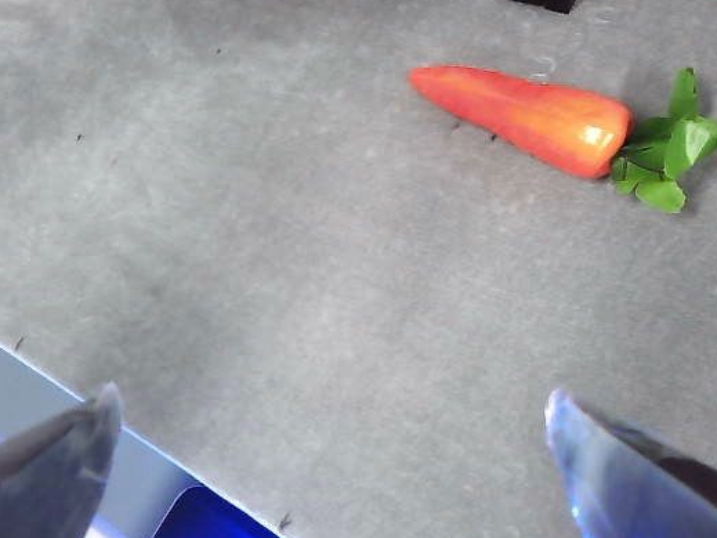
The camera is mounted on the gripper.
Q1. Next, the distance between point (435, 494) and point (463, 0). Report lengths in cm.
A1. 31.2 cm.

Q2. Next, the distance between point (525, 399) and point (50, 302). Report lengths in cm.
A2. 30.5 cm.

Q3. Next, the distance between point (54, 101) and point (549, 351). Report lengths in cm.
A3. 40.4 cm.

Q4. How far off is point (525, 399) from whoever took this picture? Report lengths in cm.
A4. 31.7 cm.

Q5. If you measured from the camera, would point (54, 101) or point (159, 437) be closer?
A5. Point (159, 437).

